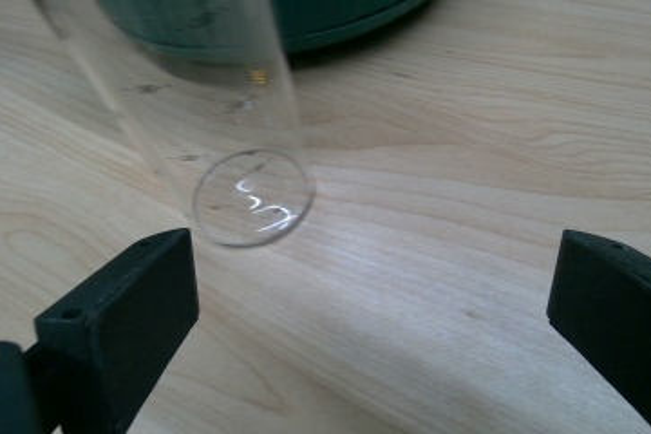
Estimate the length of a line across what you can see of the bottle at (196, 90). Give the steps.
Physical size ≈ 9.4 cm
Edges: (132, 137), (277, 33)
Size in pixels = sqrt((277 - 132)^2 + (137 - 33)^2) = 178 px
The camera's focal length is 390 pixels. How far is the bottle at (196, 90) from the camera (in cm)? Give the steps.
Depth = focal length * physical size / size in pixels = 390 * 9.4 / 178 = 20.6 cm
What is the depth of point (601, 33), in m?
0.229
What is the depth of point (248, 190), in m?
0.182
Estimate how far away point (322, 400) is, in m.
0.127
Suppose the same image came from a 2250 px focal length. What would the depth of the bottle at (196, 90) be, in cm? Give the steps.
Depth = focal length * physical size / size in pixels = 2250 * 9.4 / 178 = 118.8 cm
